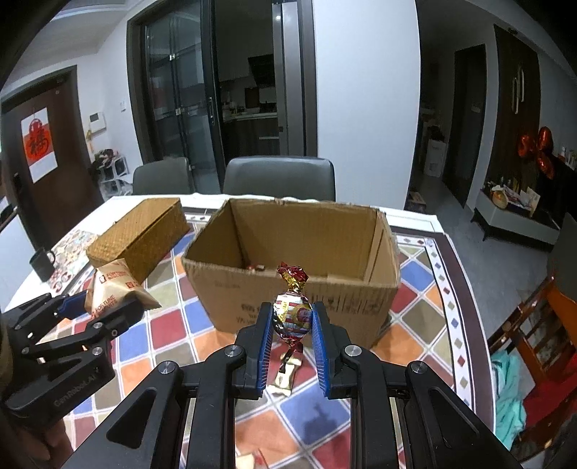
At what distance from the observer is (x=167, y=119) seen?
4.654 ft

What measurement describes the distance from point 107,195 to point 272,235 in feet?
7.88

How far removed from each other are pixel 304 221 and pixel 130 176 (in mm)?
2158

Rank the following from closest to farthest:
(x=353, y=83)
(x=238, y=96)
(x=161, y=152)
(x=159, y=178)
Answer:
(x=159, y=178) → (x=353, y=83) → (x=161, y=152) → (x=238, y=96)

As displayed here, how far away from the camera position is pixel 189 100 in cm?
128.9

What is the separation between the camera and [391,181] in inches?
49.21

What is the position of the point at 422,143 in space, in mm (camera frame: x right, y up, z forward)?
(2006, 1610, 2708)

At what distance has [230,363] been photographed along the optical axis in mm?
67

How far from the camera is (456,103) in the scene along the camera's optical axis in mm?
1949

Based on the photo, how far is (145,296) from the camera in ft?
0.46

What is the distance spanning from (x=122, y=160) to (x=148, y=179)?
1.35 m

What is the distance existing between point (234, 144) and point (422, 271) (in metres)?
3.56

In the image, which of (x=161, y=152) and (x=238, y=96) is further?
(x=238, y=96)

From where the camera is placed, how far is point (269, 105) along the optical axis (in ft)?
9.91

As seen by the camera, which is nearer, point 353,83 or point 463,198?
point 353,83

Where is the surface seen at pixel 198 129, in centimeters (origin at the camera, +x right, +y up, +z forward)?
(-72.5, 92.6, 145.0)

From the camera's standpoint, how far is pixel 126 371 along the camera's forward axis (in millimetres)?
244

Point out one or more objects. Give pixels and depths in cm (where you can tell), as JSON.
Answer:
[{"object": "wrapper", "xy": [249, 460]}, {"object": "box floor", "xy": [256, 267]}, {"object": "dark mug", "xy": [42, 262]}, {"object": "red-and-gold foil-wrapped candy", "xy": [292, 314], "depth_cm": 11.1}]
